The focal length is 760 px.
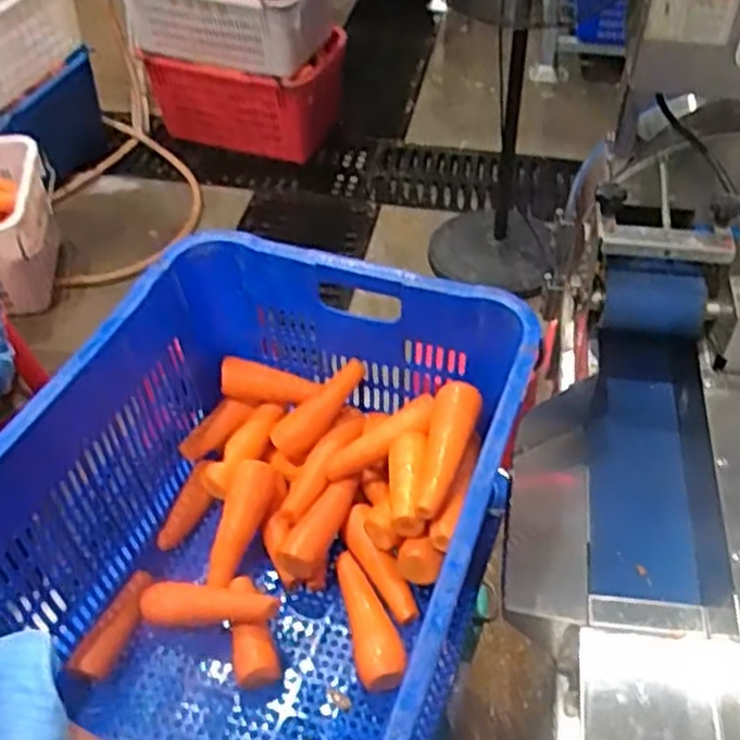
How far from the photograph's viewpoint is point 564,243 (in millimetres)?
1250

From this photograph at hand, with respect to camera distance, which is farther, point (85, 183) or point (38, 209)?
point (85, 183)

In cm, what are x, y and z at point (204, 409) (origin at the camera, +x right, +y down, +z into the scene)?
(-21.8, 5.6, 104.2)

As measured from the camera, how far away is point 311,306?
3.033ft

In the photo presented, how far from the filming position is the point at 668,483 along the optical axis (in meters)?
0.854

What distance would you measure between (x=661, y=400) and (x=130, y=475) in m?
0.658

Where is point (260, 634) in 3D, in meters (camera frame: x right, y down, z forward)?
(-0.117, 0.286, 0.807)

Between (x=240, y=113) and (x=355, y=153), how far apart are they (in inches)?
16.52

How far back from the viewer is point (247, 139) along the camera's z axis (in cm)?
277.2

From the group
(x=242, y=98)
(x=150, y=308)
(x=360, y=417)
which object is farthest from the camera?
(x=242, y=98)

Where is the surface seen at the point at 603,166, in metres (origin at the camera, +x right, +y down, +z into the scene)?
(0.331, -0.284, 1.076)

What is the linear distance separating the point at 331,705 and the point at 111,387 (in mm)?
404

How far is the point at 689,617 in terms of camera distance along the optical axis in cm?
73.5

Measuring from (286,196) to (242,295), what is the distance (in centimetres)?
187.1

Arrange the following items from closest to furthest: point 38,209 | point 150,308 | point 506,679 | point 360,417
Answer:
point 150,308
point 360,417
point 506,679
point 38,209

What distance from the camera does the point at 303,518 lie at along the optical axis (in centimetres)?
88.8

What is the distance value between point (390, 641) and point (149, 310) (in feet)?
1.476

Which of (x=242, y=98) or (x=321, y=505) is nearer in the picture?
(x=321, y=505)

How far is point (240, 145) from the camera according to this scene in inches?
110.58

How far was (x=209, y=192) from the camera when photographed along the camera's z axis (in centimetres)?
260.4

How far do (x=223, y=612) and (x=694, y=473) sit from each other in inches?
21.70

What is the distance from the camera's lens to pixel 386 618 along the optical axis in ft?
2.598

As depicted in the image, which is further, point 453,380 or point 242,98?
point 242,98
